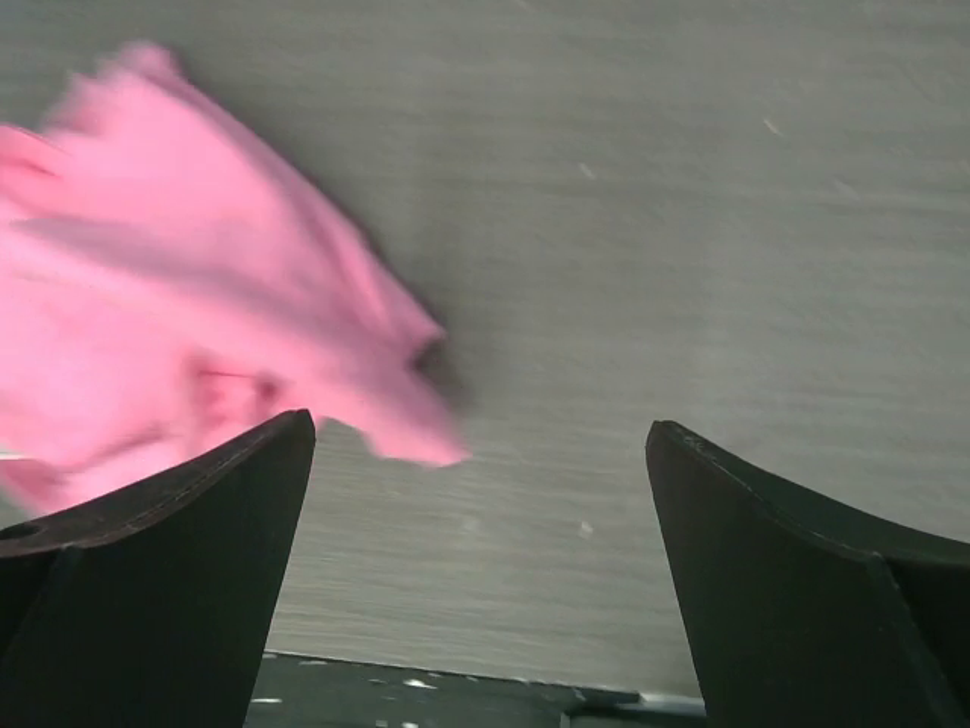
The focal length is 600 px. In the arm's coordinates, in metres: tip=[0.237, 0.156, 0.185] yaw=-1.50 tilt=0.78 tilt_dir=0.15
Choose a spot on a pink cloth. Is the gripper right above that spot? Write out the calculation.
Pink cloth: pixel (190, 296)
Spot straight below the gripper: (507, 366)
Error right in the picture: about -0.144 m
Error up in the picture: about 0.036 m
Picture right, in the arm's axes = (cos(yaw), sin(yaw)) = (cos(-1.50), sin(-1.50)) = (0.071, -0.997)
Picture up, in the arm's axes = (-sin(yaw), cos(yaw)) = (0.997, 0.071)
Move = error right * picture right + error up * picture up = -0.144 * (0.071, -0.997) + 0.036 * (0.997, 0.071) = (0.026, 0.146) m
New position = tip + move = (0.237, 0.156) + (0.026, 0.146) = (0.263, 0.302) m
Distance to move = sqrt(0.026^2 + 0.146^2) = 0.148 m
Lined up (within 0.02 m)? 0.148 >= 0.02, so no
